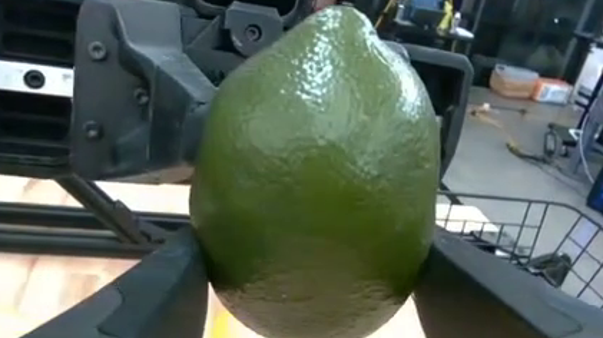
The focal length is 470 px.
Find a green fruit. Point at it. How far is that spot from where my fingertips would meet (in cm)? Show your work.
Where the fingertips would meet: pixel (321, 250), depth: about 10.9 cm
Green fruit: pixel (315, 175), depth: about 8.0 cm
Forward = object depth - fingertip depth = 8.0 - 10.9 = -2.9 cm
Right of the fingertips: about -0.4 cm
Down from the fingertips: about -1.8 cm
Straight-line distance = sqrt(forward^2 + right^2 + down^2) = sqrt((-2.9)^2 + (-0.4)^2 + (-1.8)^2) = 3.4 cm
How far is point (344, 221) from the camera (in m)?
0.082
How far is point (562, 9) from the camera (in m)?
4.628
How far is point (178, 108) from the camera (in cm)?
10.8
